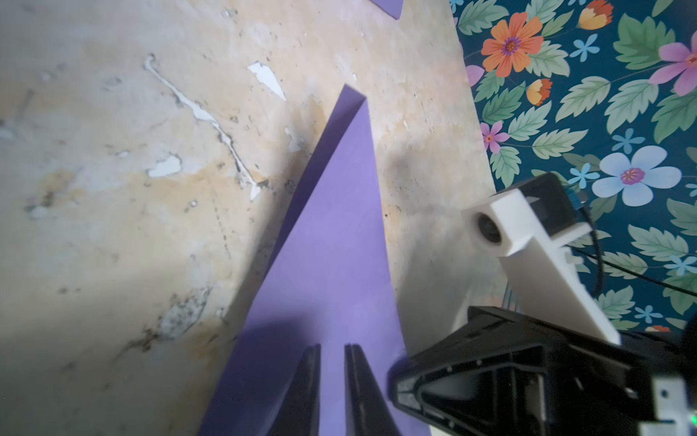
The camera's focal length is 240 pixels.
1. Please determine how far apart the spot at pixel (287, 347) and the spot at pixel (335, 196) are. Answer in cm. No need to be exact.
7 cm.
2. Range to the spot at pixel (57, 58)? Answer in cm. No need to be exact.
7 cm.
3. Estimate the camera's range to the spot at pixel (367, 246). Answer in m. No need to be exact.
0.14 m.
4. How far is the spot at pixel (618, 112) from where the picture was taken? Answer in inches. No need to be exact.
16 in.
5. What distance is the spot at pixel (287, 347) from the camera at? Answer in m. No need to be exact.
0.10 m.
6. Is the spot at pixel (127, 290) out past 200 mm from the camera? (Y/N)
N.
